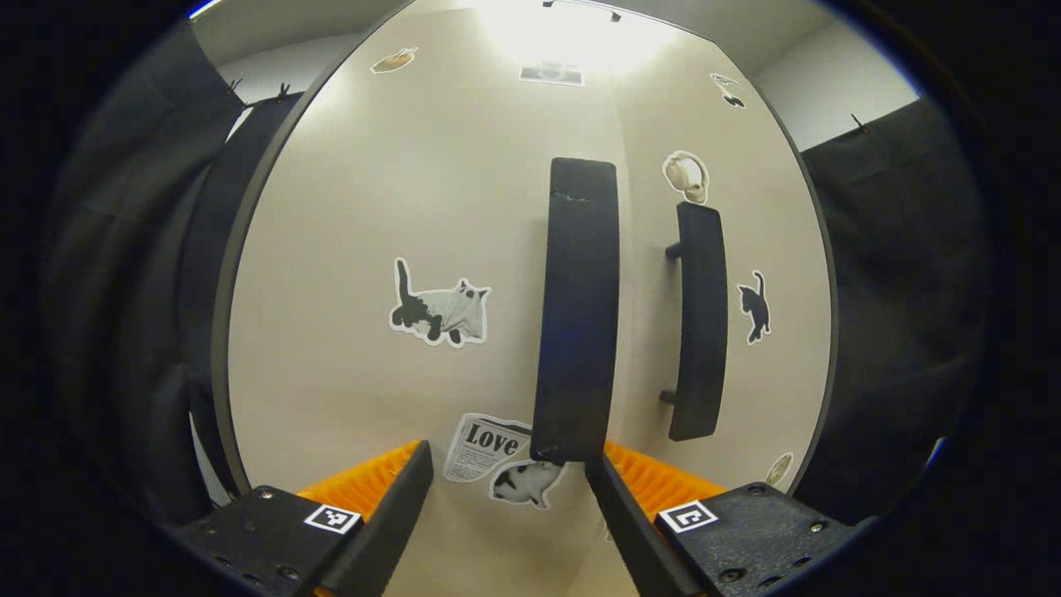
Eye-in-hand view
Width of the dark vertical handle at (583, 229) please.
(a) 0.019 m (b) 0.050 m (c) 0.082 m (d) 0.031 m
d
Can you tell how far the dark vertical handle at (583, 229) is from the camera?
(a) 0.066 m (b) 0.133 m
b
